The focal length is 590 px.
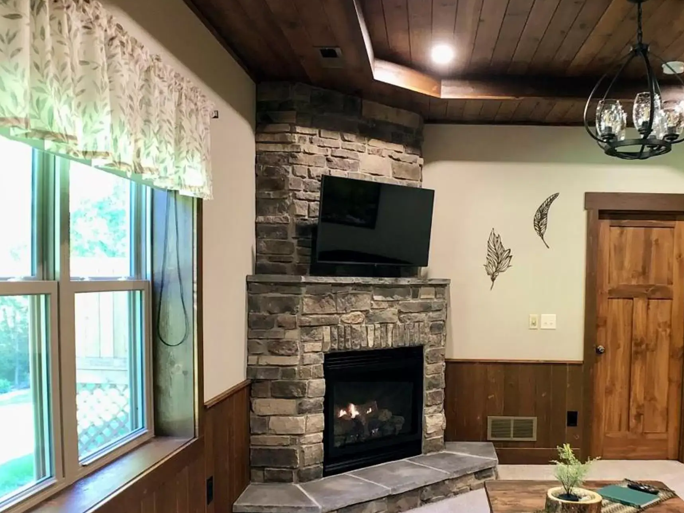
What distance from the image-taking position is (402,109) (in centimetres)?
418

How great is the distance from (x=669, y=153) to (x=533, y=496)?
3.17m

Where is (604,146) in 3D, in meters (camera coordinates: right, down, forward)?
(1.18, -0.49, 2.57)

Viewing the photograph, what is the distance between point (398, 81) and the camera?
11.9ft

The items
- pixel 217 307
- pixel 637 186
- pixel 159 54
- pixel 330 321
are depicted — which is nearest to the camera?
pixel 159 54

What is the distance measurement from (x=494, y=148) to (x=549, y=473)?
247 centimetres

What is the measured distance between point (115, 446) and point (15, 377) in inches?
25.7

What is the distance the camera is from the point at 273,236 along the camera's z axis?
12.0 feet

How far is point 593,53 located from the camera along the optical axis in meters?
3.34

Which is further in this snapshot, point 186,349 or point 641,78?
point 641,78

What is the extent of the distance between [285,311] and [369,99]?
153cm

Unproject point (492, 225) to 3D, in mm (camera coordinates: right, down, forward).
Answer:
(1161, -229, 4403)

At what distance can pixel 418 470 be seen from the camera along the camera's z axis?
360 centimetres

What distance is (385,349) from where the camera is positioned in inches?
151

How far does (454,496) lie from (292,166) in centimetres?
231

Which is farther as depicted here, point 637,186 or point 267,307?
point 637,186

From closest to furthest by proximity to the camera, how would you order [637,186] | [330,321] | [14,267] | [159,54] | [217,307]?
[14,267] < [159,54] < [217,307] < [330,321] < [637,186]

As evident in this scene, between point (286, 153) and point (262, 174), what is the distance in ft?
0.64

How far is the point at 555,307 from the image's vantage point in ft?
14.1

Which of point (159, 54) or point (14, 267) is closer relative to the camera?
point (14, 267)

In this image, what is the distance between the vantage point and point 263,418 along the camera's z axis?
3447 mm

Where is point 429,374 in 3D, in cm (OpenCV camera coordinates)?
(62, 84, 400)

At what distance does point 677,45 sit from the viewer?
3.12 meters
